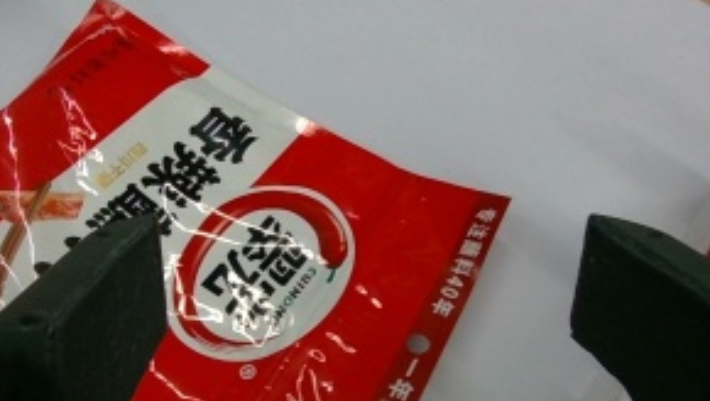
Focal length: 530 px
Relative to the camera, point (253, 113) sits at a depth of 25.0 cm.
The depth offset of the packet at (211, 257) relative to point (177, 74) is -4.3 cm.
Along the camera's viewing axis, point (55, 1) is 27.6 cm out.
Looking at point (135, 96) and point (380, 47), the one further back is point (380, 47).
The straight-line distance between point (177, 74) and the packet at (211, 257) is 9.7 cm.
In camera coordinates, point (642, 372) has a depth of 8.0 cm.
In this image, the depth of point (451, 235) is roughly 22.0 cm.
